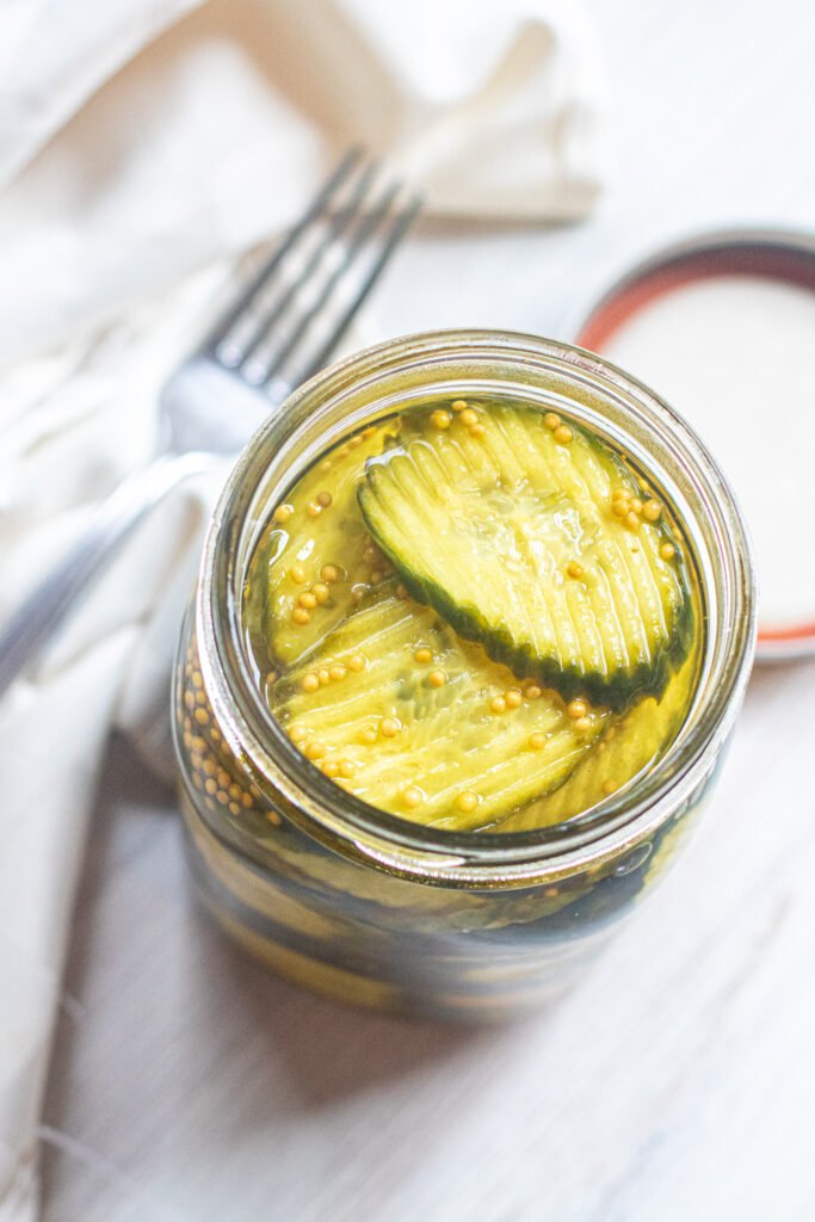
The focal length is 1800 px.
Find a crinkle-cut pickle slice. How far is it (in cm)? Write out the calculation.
Location: (427, 720)
Endpoints: (289, 671), (569, 771)
Apparent span = √((569 - 289)² + (771 - 671)²) = 297 px
True span ≈ 4.2 cm
Depth = focal length × true span / apparent span = 1800 × 4.2 / 297 = 25.5 cm
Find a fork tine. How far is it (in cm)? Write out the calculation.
Location: (278, 254)
Endpoints: (203, 355), (359, 149)
Apparent span = √((359 - 203)² + (355 - 149)²) = 258 px
True span ≈ 5.3 cm
Depth = focal length × true span / apparent span = 1800 × 5.3 / 258 = 37.0 cm
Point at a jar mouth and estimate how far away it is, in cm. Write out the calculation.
Location: (376, 399)
Endpoints: (362, 853), (581, 350)
Apparent span = √((581 - 362)² + (853 - 350)²) = 549 px
True span ≈ 7.7 cm
Depth = focal length × true span / apparent span = 1800 × 7.7 / 549 = 25.2 cm
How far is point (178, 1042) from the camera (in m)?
0.351
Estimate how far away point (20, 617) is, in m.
0.350
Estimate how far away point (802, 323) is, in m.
0.374
